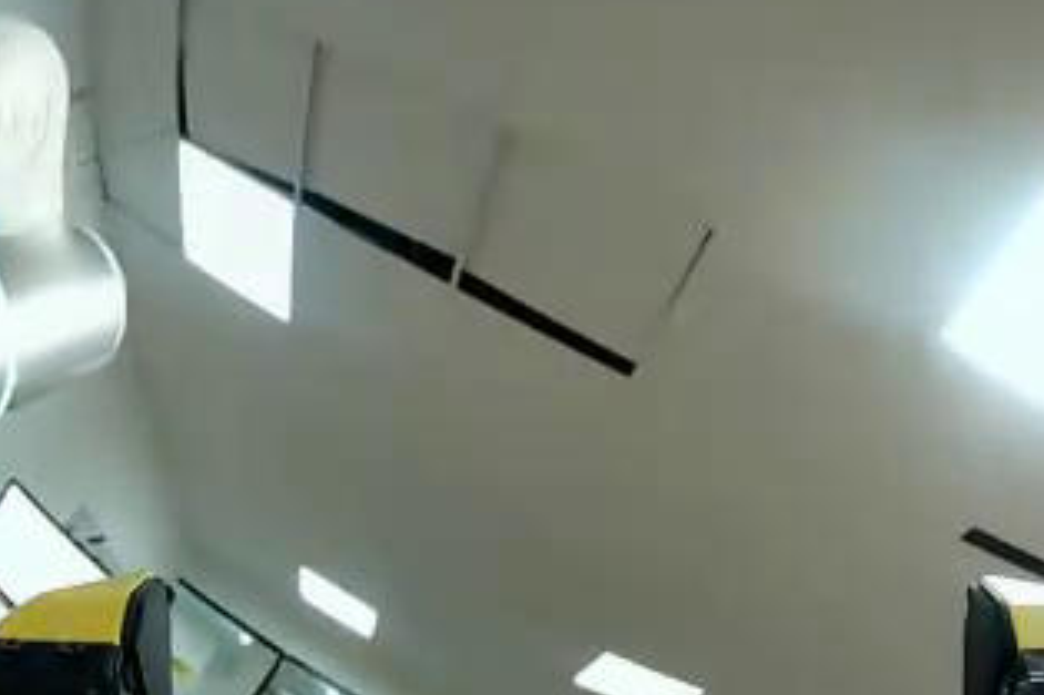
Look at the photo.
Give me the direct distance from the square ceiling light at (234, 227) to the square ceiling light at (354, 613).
2.994 m.
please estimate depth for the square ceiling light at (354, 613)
4.184 m.
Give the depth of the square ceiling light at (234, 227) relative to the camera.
2.409 m.
